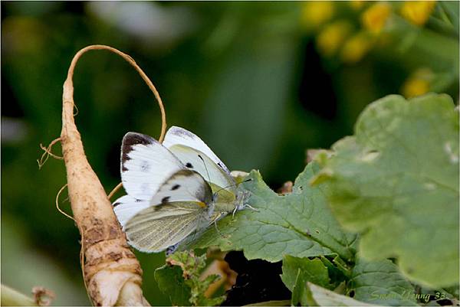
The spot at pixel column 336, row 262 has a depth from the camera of 16 in.
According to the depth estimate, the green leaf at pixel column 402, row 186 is 13 in from the camera.
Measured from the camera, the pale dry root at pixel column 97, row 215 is 16 in away.
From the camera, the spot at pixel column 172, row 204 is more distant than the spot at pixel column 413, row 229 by 4 in.
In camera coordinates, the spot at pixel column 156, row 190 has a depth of 16 in.
